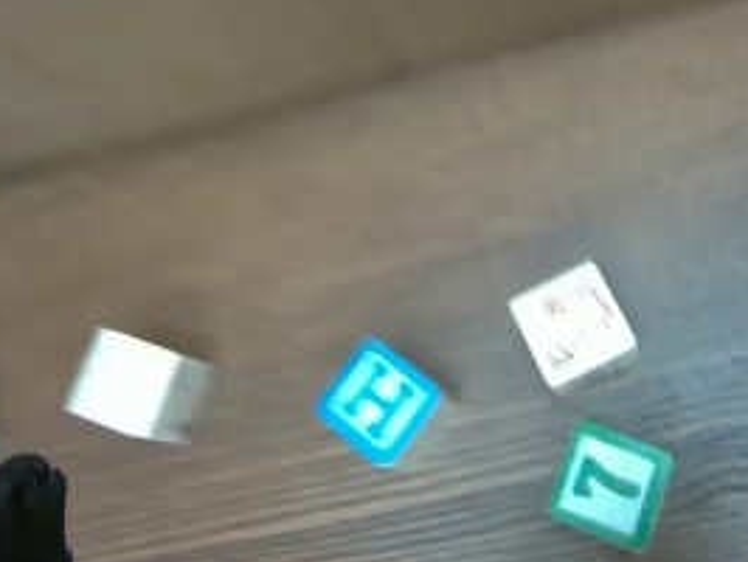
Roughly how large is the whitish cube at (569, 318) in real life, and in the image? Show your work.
Real size ≈ 3.2 cm
Opposite edges: (552, 282), (598, 375)
Size in pixels = sqrt((598 - 552)^2 + (375 - 282)^2) = 104 px
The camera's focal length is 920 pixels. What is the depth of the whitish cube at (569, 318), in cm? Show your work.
Distance = focal length * real size / size in pixels = 920 * 3.2 / 104 = 28.3 cm
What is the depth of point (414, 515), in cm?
30.4
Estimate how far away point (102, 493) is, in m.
0.334
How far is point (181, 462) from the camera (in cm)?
33.1
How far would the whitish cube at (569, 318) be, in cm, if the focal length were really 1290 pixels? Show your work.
Distance = focal length * real size / size in pixels = 1290 * 3.2 / 104 = 39.7 cm
